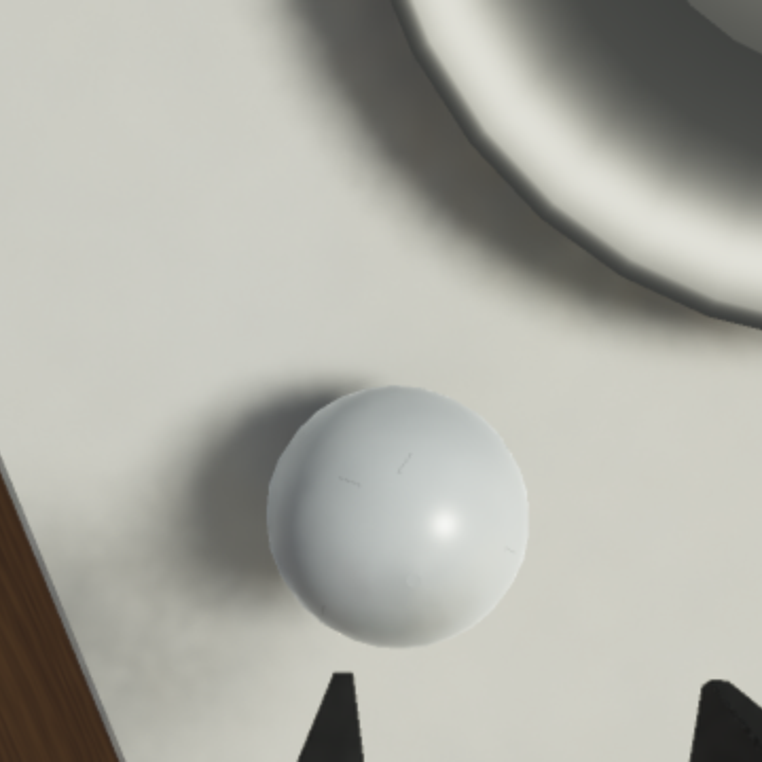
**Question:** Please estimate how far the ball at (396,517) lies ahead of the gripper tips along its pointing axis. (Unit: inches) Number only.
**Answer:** 1.4

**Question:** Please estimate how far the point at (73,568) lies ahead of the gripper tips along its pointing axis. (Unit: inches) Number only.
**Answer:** 3.0

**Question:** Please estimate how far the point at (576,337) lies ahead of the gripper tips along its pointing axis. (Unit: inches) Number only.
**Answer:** 3.0

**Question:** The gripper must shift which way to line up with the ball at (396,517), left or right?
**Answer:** left

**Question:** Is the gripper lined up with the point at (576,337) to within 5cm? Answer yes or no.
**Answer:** yes

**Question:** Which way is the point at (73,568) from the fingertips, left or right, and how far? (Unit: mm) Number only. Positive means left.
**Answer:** +67

